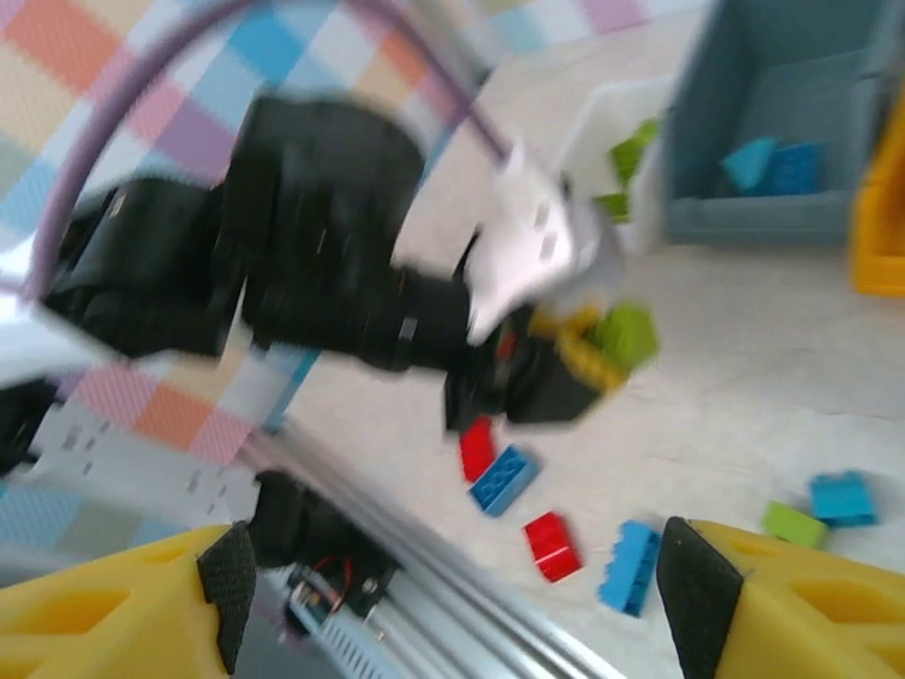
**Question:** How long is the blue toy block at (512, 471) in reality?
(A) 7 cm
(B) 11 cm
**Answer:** A

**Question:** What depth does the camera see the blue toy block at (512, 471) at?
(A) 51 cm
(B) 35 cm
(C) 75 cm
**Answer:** A

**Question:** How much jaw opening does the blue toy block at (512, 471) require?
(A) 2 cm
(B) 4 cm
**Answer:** B

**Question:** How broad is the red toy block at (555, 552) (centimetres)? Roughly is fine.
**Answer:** 3 cm

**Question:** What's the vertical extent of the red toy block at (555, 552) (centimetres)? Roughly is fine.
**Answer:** 2 cm

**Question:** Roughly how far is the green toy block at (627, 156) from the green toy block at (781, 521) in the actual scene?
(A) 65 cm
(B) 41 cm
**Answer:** B

